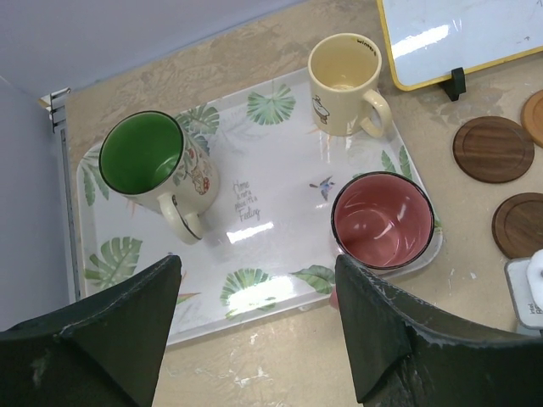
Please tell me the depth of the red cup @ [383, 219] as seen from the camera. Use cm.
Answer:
Approximately 38.5 cm
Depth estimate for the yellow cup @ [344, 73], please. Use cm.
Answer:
Approximately 41.7 cm
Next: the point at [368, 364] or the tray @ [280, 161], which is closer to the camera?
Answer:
The point at [368, 364]
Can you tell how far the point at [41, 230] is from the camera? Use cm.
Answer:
Approximately 48.3 cm
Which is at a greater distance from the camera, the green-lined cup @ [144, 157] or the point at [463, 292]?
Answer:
The green-lined cup @ [144, 157]
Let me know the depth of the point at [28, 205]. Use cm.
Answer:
Approximately 47.8 cm
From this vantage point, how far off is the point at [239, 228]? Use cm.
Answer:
Approximately 42.7 cm
